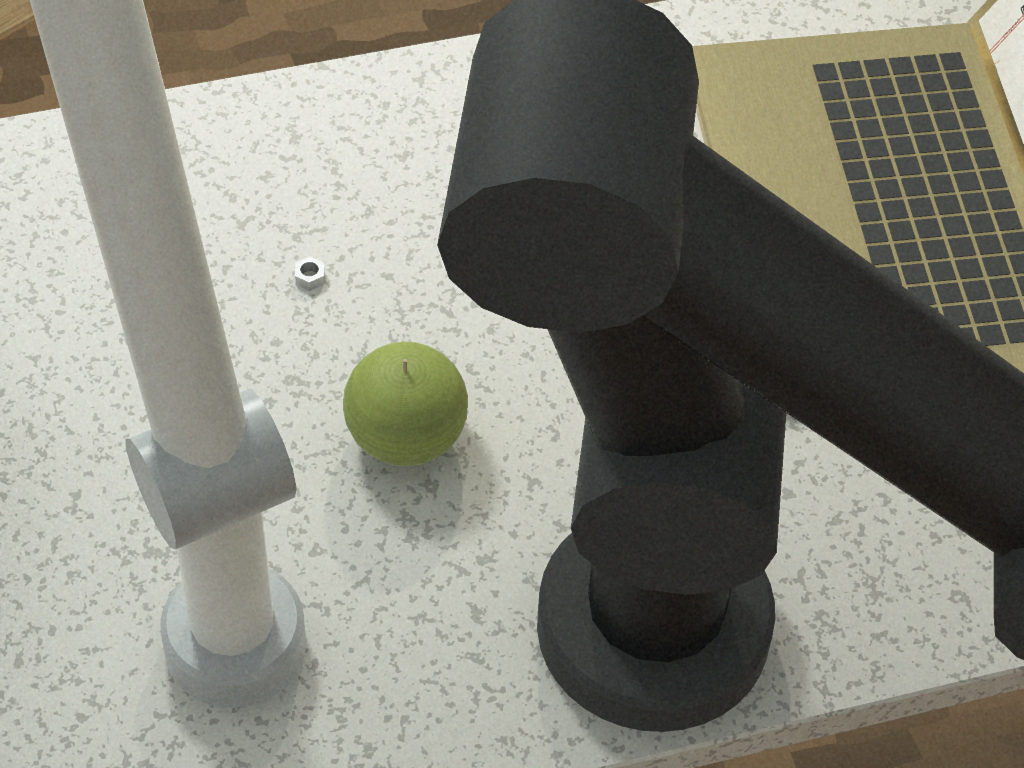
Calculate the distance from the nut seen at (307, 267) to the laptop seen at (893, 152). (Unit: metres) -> 0.42
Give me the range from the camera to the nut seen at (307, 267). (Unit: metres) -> 1.54
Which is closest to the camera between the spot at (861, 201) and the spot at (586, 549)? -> spot at (586, 549)
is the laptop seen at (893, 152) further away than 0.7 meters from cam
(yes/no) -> yes
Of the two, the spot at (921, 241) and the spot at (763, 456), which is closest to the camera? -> spot at (763, 456)
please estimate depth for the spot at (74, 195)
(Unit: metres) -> 1.58
